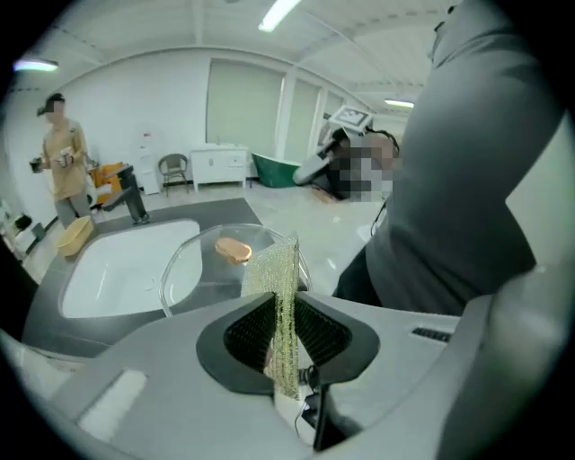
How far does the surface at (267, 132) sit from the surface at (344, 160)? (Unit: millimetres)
Just about 3497 mm.
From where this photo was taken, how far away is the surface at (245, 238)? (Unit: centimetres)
I'd estimate 35.9 cm.
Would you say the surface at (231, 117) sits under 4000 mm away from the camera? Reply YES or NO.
YES.
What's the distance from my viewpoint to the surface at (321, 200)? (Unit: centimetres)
That's 274.6 cm.
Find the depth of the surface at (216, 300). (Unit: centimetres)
About 21.3 cm.
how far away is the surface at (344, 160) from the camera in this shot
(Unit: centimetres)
21.0 cm or so.
